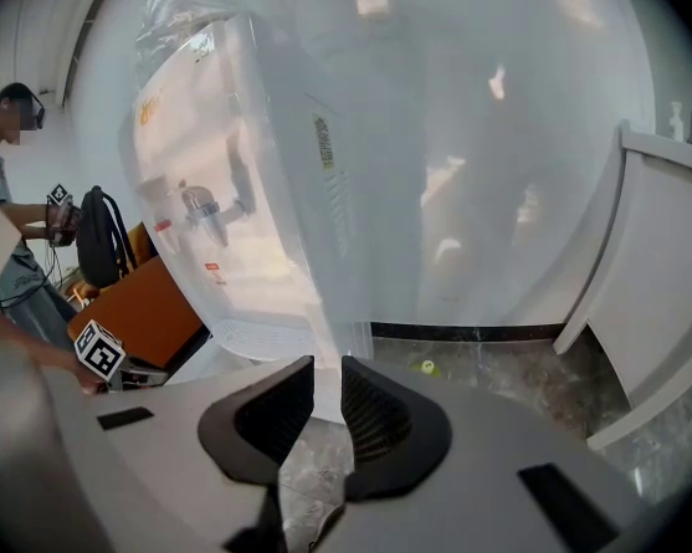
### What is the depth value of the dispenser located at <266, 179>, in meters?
0.133 m

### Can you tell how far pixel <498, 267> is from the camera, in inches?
19.3 in

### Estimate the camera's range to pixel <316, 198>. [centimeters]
19.1 cm

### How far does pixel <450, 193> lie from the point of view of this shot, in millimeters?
412 mm

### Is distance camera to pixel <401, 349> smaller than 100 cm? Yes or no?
Yes

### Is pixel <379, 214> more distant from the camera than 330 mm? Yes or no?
Yes

